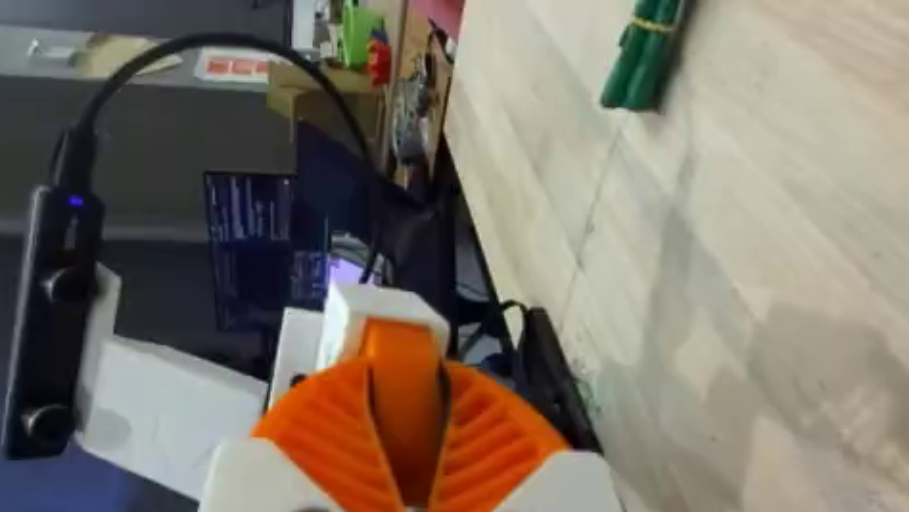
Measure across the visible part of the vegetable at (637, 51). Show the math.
Physical span ~ 2.9 cm
Opposite edges: (618, 44), (672, 64)
Span in the image = sqrt((672 - 618)**2 + (64 - 44)**2) = 58 px
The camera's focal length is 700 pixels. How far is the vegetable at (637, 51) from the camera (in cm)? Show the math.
Distance = focal length * physical span / span in the image = 700 * 2.9 / 58 = 35.0 cm
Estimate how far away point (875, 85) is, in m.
0.23
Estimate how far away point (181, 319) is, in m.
2.69
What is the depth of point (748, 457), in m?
0.29
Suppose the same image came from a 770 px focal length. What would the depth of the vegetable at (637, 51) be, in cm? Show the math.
Distance = focal length * physical span / span in the image = 770 * 2.9 / 58 = 38.5 cm
